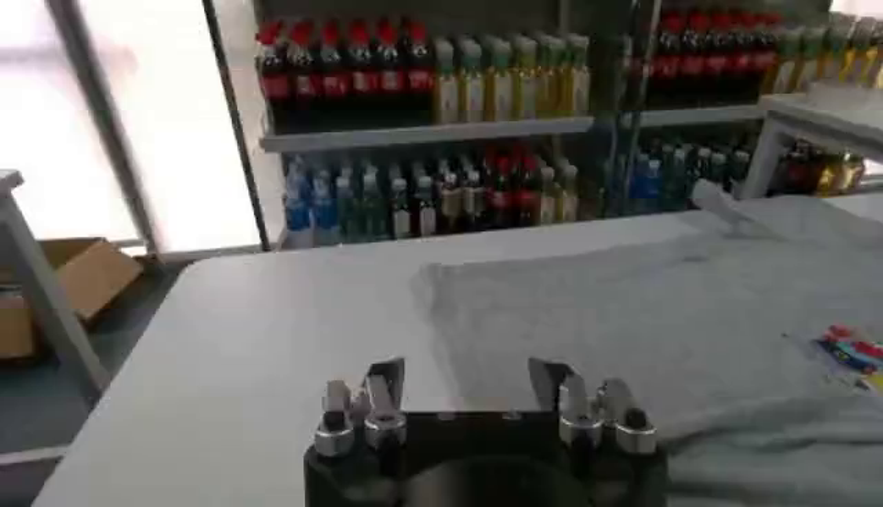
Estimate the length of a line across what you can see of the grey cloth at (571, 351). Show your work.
Real size ≈ 28.3 cm
Edge pixels: (436, 351), (806, 351)
Size in pixels = 806 − 436 = 370 px
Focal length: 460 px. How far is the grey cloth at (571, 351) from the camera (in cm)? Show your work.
Depth = focal length × real size ÷ size in pixels = 460 × 28.3 ÷ 370 = 35.2 cm
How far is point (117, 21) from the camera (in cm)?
148.5
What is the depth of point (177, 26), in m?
1.512
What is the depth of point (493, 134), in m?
1.202
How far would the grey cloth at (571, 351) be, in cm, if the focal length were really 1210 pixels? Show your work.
Depth = focal length × real size ÷ size in pixels = 1210 × 28.3 ÷ 370 = 92.5 cm
